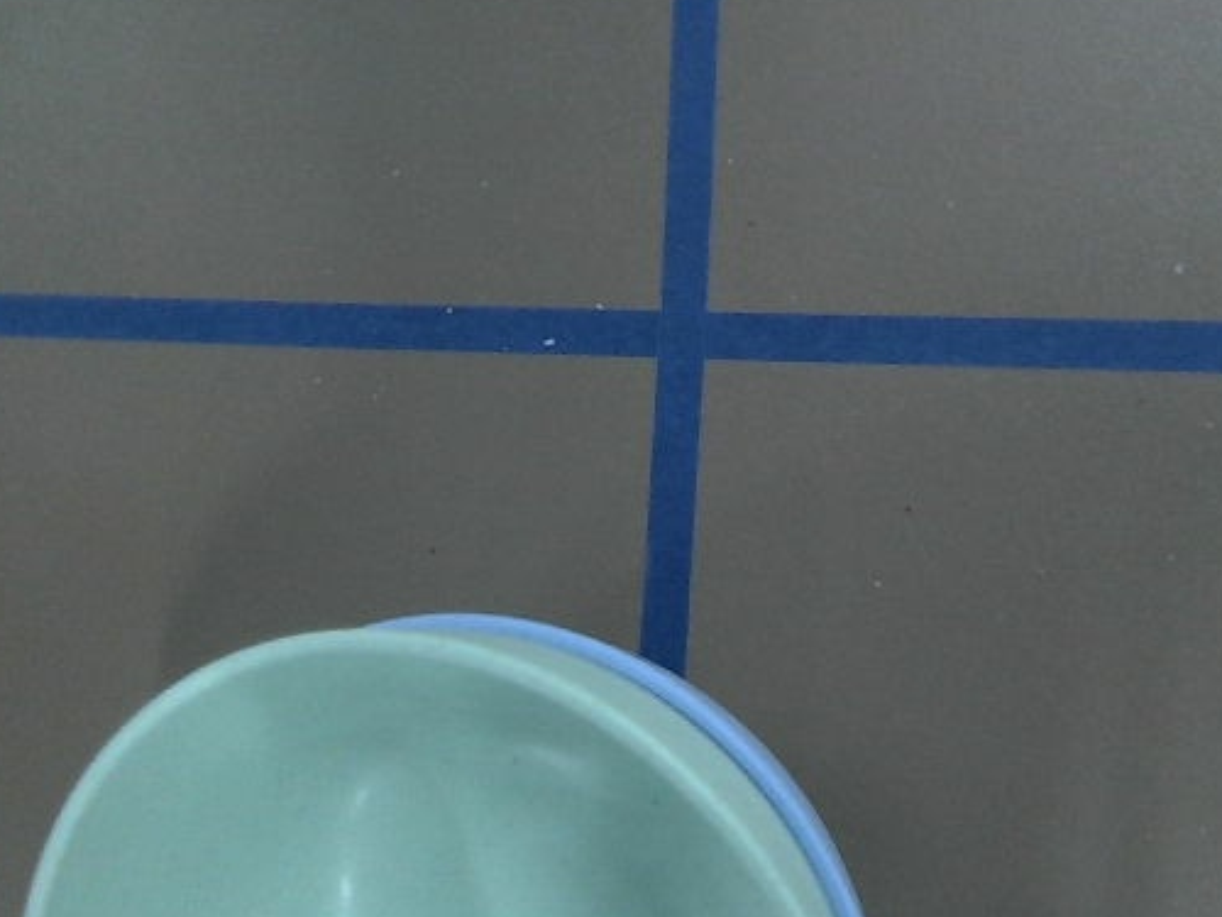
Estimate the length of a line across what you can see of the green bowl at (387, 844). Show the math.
True size ≈ 12.3 cm
Edges: (47, 843), (805, 843)
Size in pixels = 805 - 47 = 758 px
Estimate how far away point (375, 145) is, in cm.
25.2
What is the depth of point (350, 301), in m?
0.250
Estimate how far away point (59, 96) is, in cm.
26.6
